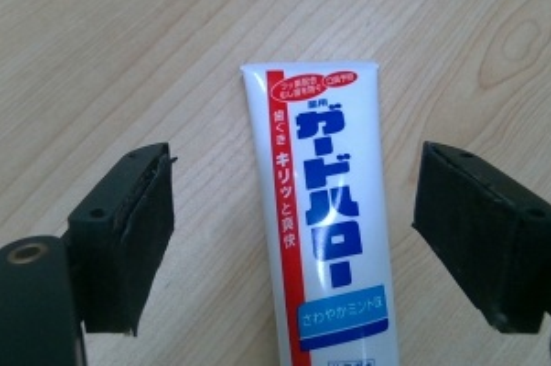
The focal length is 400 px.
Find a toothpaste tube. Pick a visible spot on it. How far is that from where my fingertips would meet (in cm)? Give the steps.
Where the fingertips would meet: at (286, 172), depth ≈ 11.4 cm
Toothpaste tube: at (313, 103), depth ≈ 16.4 cm
Forward = object depth − fingertip depth = 16.4 − 11.4 = 5.0 cm
Right of the fingertips ≈ 1.6 cm
Down from the fingertips ≈ -2.5 cm
Total distance = √(forward² + right² + down²) = √(5.0² + 1.6² + (-2.5)²) = 5.8 cm
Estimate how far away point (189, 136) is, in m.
0.178
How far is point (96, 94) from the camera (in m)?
0.184
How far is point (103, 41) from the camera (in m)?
0.190
